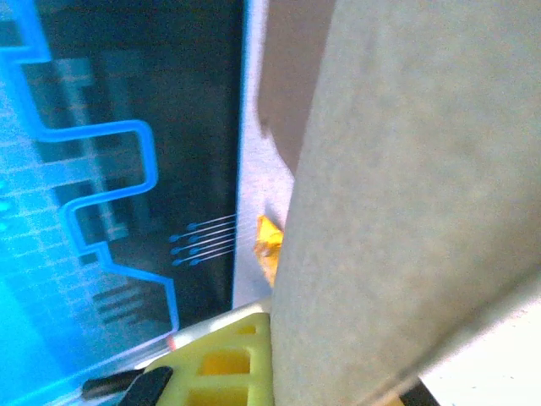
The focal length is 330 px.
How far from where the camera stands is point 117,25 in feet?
1.31

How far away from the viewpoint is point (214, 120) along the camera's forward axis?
0.55 m

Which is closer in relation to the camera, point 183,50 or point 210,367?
point 210,367

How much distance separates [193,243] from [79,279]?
218 mm

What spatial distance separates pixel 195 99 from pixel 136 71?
9.4 centimetres

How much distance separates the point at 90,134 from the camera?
0.46m

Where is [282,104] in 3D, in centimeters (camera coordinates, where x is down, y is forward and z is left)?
(-13.0, 42.3, -1.4)

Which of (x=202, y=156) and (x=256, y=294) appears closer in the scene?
(x=202, y=156)

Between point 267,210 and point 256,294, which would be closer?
point 267,210

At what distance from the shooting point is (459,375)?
0.30 meters

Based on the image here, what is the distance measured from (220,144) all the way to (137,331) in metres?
0.51

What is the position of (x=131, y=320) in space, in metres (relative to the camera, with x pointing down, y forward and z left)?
(0.260, 0.746, 0.319)

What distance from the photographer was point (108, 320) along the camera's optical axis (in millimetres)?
708

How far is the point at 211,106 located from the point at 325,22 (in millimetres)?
256

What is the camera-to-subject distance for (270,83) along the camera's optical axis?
43.6 cm

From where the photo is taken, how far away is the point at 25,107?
40.4 centimetres

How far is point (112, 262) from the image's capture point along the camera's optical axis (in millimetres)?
618

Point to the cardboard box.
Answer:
(406, 194)
